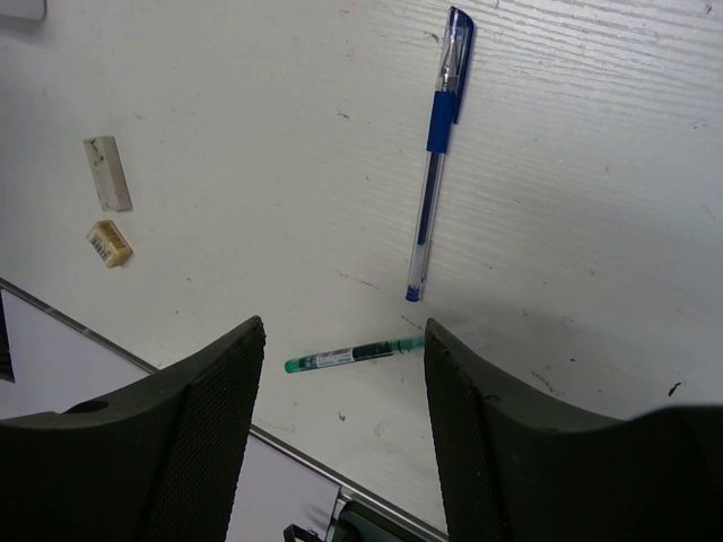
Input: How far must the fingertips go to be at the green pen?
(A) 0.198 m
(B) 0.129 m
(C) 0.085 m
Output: (B) 0.129 m
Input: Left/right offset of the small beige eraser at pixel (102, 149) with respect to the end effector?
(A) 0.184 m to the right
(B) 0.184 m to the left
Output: (B) 0.184 m to the left
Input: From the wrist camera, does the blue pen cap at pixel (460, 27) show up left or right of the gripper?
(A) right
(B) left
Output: (A) right
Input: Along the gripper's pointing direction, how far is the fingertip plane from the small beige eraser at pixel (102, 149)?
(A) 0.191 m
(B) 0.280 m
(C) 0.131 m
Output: (A) 0.191 m
